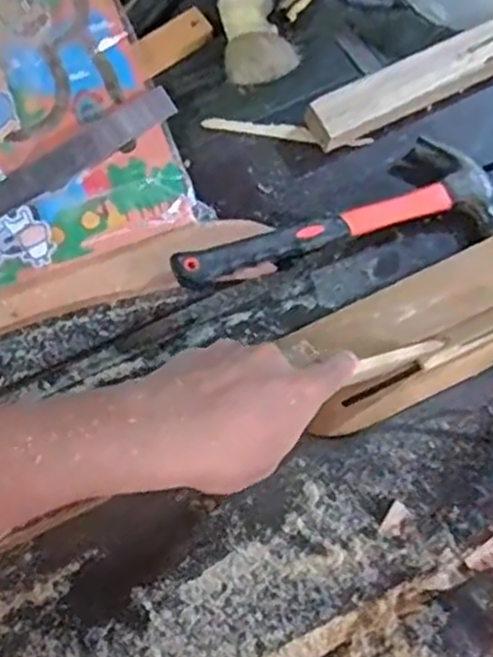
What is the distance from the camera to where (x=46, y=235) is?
22.25 inches

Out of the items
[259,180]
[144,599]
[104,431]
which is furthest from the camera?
[259,180]

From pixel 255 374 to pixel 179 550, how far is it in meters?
0.193

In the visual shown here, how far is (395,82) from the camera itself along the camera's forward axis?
2.135 ft

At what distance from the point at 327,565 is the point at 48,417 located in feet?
0.915

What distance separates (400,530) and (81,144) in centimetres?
38.8

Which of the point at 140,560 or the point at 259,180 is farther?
the point at 259,180

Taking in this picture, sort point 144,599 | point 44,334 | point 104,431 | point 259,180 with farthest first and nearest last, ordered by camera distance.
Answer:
point 259,180 > point 44,334 > point 144,599 > point 104,431

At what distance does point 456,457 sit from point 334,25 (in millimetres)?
399

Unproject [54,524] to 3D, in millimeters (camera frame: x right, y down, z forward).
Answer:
(-142, 145, 525)

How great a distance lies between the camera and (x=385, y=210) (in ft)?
2.030

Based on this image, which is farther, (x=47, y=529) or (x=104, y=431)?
(x=47, y=529)

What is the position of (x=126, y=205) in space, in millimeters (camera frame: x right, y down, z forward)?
(-97, -96, 593)

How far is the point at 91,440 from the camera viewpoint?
0.346 meters

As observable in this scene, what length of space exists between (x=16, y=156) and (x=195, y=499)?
0.303 m

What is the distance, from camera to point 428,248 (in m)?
0.635

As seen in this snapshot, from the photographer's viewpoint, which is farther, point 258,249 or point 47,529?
point 258,249

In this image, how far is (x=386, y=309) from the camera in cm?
57.3

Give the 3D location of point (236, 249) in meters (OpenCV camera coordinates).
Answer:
(-0.009, -0.058, 0.578)

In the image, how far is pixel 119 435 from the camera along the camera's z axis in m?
0.352

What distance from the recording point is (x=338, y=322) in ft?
1.854

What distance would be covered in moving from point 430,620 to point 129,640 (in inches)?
8.62

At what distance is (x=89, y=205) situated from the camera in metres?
0.585
